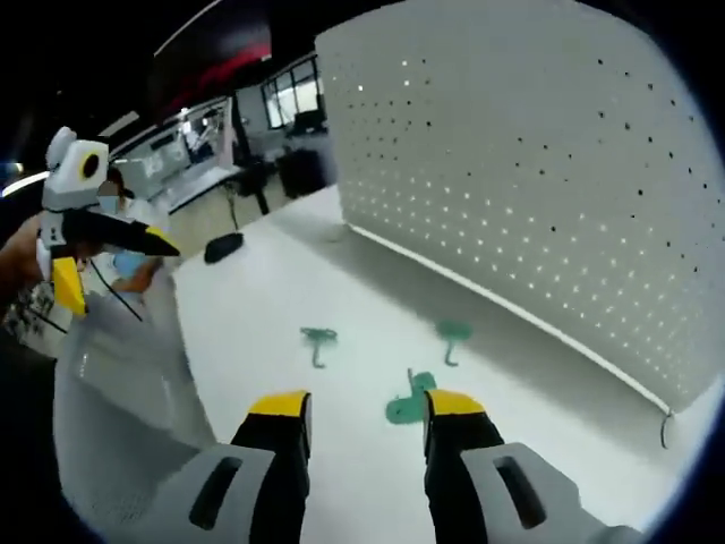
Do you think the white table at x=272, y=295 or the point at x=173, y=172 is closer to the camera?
Looks like the white table at x=272, y=295.
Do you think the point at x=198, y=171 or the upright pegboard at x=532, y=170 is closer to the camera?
Looks like the upright pegboard at x=532, y=170.
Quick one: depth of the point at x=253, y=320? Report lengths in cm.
That's 30.4 centimetres.
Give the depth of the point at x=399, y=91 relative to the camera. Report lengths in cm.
Roughly 21.4 centimetres from the viewpoint.
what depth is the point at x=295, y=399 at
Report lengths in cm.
Looks like 9.1 centimetres.
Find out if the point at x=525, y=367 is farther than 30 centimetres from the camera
no
